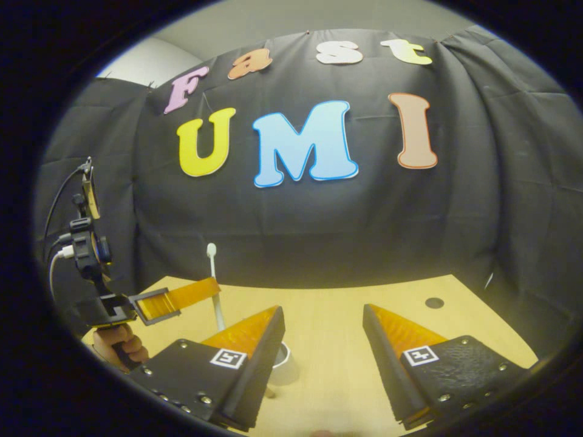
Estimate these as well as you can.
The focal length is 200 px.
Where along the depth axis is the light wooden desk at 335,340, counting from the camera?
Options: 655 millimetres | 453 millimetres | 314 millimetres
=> 314 millimetres
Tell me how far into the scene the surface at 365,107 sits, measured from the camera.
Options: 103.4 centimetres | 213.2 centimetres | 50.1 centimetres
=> 50.1 centimetres
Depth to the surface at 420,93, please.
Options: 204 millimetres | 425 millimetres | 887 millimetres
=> 425 millimetres
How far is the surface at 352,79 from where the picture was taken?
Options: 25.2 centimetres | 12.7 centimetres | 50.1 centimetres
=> 50.1 centimetres
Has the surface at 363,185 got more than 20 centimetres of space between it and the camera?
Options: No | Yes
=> Yes
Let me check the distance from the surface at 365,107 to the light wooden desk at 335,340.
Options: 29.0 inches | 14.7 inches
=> 29.0 inches
